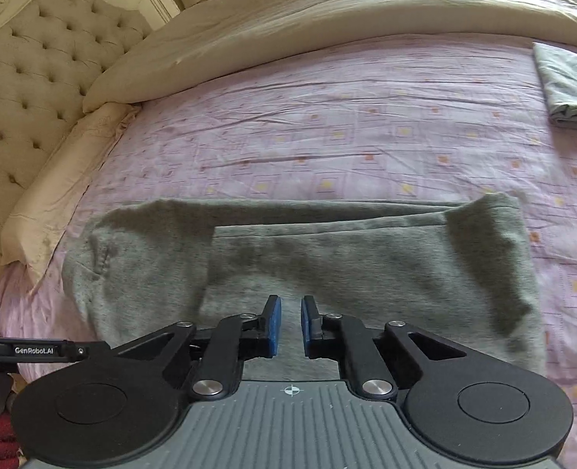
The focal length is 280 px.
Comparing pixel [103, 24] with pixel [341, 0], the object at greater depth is pixel [103, 24].
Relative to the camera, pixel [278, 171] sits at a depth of thirty-three centimetres.
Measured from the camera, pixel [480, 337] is sixteen centimetres away.
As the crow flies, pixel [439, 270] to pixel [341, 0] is sixty-six centimetres.
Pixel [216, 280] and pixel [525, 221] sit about twenty-nine centimetres from each other.
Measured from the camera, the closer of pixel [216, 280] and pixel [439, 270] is pixel [439, 270].
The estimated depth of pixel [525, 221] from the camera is eighteen centimetres.
